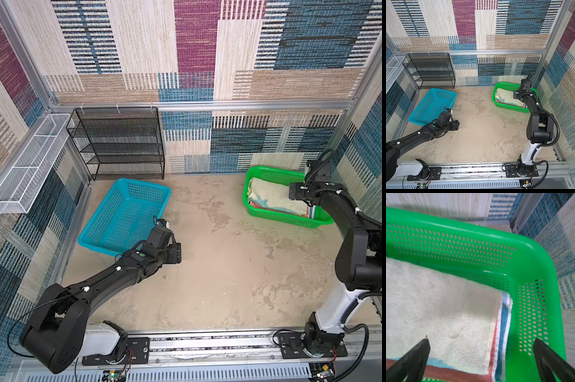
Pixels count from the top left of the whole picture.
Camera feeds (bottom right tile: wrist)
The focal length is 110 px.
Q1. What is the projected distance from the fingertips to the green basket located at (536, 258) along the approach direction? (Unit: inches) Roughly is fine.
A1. 5 inches.

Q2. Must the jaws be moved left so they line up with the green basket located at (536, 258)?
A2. No.

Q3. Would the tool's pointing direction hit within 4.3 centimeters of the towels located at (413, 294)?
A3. No.

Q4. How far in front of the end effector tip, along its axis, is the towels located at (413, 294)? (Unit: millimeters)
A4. 81 millimeters.

